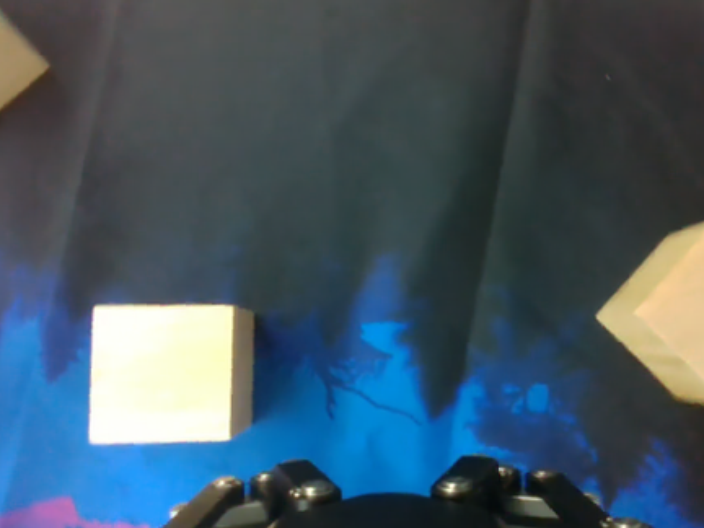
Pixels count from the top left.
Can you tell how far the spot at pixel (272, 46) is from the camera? ~40.3 cm
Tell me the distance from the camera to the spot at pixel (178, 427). ~32.5 cm
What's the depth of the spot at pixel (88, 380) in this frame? ~38.7 cm
